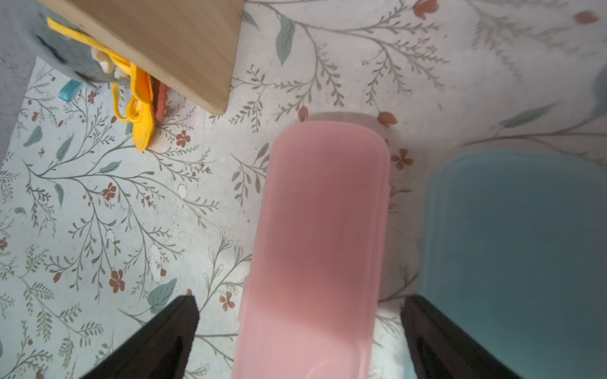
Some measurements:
1. please estimate depth for the spot at pixel (x=149, y=298)
[a] 18.0cm [b] 25.3cm [c] 35.7cm [d] 50.4cm
a
2. Checking: how far is the spot at pixel (x=436, y=271) from my camera right now?
[a] 7.6cm [b] 12.7cm
b
3. Which of the spot at pixel (x=491, y=86) and the spot at pixel (x=163, y=300) is the camera farther from?
[a] the spot at pixel (x=491, y=86) [b] the spot at pixel (x=163, y=300)
b
4. Which one is more in the foreground, the spot at pixel (x=390, y=132) or the spot at pixel (x=269, y=47)?
[a] the spot at pixel (x=390, y=132) [b] the spot at pixel (x=269, y=47)
a
5. Give the depth of the spot at pixel (x=186, y=73) relative to the camera.
[a] 14.0cm [b] 8.1cm
a
6. Estimate how far the spot at pixel (x=269, y=47) lies from the spot at pixel (x=163, y=300) in the physical scene.
[a] 30.0cm [b] 20.5cm [c] 44.0cm
b
